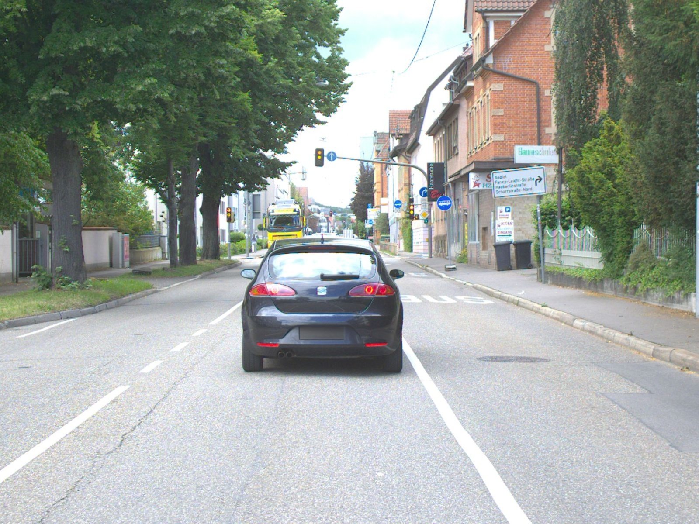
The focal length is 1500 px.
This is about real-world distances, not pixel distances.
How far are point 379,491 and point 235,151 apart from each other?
6398 cm

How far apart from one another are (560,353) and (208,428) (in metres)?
8.46

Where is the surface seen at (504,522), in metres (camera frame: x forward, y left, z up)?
(7.97, -0.83, -1.38)

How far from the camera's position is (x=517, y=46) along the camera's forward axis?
55190 mm

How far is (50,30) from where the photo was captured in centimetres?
3368

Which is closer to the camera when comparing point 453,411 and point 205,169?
point 453,411

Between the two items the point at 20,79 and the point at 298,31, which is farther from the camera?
the point at 298,31

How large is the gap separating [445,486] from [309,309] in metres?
6.09

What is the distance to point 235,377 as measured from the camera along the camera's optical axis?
15.8m

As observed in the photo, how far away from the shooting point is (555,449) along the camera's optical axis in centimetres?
1073

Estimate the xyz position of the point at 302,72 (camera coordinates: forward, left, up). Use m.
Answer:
(64.84, 2.03, 8.17)

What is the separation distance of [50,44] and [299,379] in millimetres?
19567

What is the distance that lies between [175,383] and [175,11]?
21036mm

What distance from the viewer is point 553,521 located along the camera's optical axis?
318 inches

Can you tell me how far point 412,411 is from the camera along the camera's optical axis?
12.9 metres

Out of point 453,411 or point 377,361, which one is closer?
point 453,411

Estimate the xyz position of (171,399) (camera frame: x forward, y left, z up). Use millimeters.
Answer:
(14125, 1677, -1290)

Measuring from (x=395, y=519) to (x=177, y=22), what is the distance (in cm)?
2580

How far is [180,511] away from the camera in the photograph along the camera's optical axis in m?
8.33

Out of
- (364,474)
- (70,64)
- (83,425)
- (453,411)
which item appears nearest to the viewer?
(364,474)

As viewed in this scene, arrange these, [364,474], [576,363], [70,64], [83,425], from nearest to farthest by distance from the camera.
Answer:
[364,474], [83,425], [576,363], [70,64]

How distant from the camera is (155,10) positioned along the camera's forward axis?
113ft

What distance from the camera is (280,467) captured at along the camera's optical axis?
977cm
